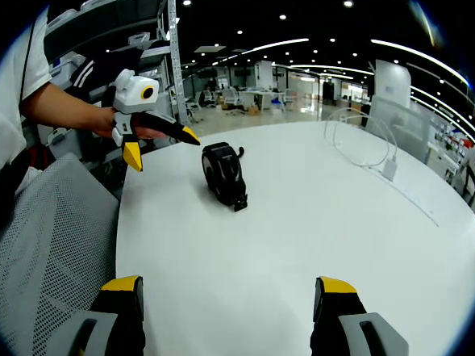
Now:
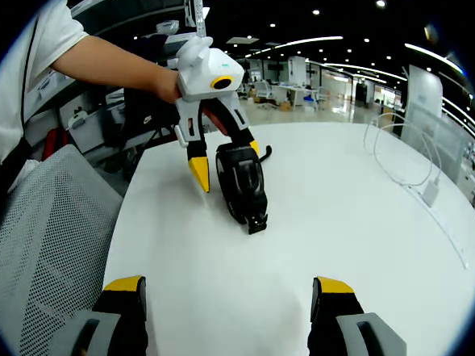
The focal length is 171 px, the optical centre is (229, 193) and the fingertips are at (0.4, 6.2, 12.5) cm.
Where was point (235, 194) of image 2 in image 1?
[221, 181]
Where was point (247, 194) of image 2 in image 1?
[230, 181]
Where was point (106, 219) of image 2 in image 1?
[107, 218]
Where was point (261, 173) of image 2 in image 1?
[239, 165]
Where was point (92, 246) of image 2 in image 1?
[97, 242]
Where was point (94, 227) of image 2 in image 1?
[97, 226]
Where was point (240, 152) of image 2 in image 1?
[222, 149]
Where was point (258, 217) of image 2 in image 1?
[240, 197]
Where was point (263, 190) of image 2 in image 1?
[241, 178]
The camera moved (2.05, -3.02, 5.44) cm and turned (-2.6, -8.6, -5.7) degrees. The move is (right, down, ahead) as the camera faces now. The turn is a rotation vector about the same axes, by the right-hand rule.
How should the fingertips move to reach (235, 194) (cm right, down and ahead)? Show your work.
In image 1: (221, 181)
Lens distortion: small
Corrected for the turn = (221, 181) rotated by (2.6, 8.6, 5.7) degrees = (248, 174)
Parallax in y = 174 - 194 = -20 px
Pixels from centre = 174 - 193 = -19 px
Depth = (focal length * move down - pixels from centre * move ahead) / parallax = (171 * (-3.02) - (-19) * 5.44) / (-20) = (-516.42 - (-103.36)) / (-20) = -413.06 / (-20) = 20.7 cm
Right of the camera = (x - centre x) * depth / focal length = (235 - 229) * 20.7 / 171 = 0.7 cm
Down from the camera = (y - centre y) * depth / focal length = (194 - 193) * 20.7 / 171 = 0.1 cm
From the fingertips = (right, down, depth) - fingertips = (0.7, 0.1, 20.7) - (0.4, 6.2, 12.5) = (0.3, -6.1, 8.2) cm
Is that point where the fingertips would close? no
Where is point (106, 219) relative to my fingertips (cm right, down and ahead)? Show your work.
In image 1: (107, 218)
Lens distortion: noticeable, but triangulation still works here
Corrected for the turn = (107, 218) rotated by (2.6, 8.6, 5.7) degrees = (141, 198)
Parallax in x = 141 - 106 = 35 px
Pixels from centre = 141 - 229 = -88 px
Depth = (focal length * move right - pixels from centre * move ahead) / parallax = (171 * 2.05 - (-88) * 5.44) / 35 = (350.55 - (-478.72)) / 35 = 829.27 / 35 = 23.7 cm
Right of the camera ~ -21.1 cm
Down from the camera ~ 4.4 cm
From the fingertips = (right, down, depth) - fingertips = (-21.1, 4.4, 23.7) - (0.4, 6.2, 12.5) = (-21.5, -1.8, 11.2) cm
Is that point where the fingertips would close? no
